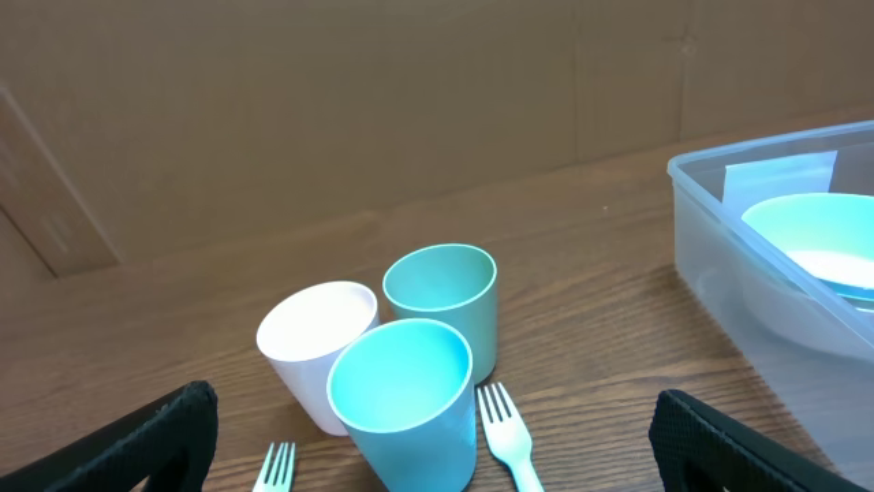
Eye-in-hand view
<question>How far does the TCP still need to travel forward to reach the level of the cup at (314, 323), in mm? Number only.</question>
<answer>177</answer>
<question>Horizontal alignment with the cup at (314, 323) requires moving which way, left or right?</question>
<answer>left</answer>
